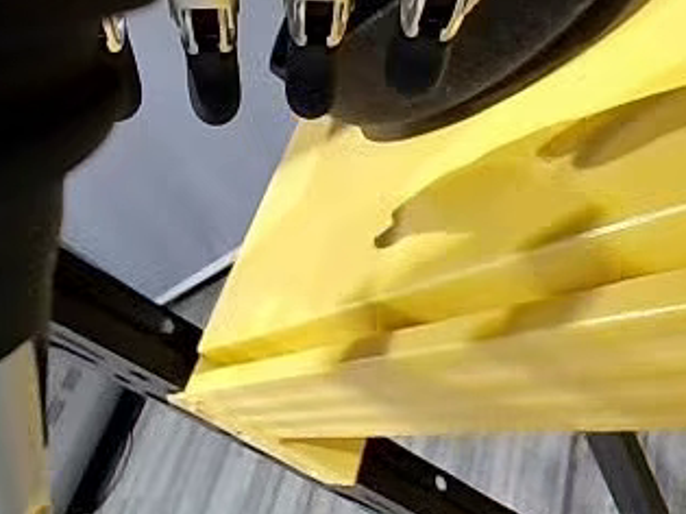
Compare the spot at pixel 380,271 with the spot at pixel 565,491: which one is closer to the camera? the spot at pixel 380,271
How far does the camera sit from the spot at pixel 663,190? [millimetres] 136 millimetres
From this vantage point, how far off is the spot at pixel 314,323? [millimetres] 226 millimetres
Estimate depth: the spot at pixel 323,44. [millimetres] 164 millimetres
Need depth of the spot at pixel 72,277 from the camera. [millimetres] 283 millimetres
How far into the scene is the spot at pixel 57,292, counting from the camera? [millimetres] 278 millimetres
